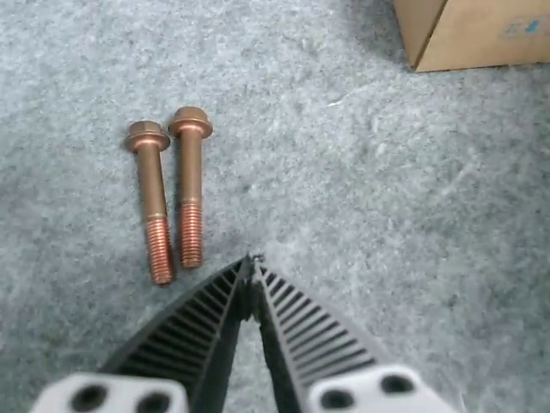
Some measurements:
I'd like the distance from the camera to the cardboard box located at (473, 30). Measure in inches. Somewhere near 7.0 in.
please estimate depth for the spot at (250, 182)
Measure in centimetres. Depth: 18.1 cm.
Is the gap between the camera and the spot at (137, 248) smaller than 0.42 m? Yes.
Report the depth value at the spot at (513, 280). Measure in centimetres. Around 16.0 cm.
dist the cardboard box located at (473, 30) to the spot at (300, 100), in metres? The distance is about 0.085 m.
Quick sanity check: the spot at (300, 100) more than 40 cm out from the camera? No.
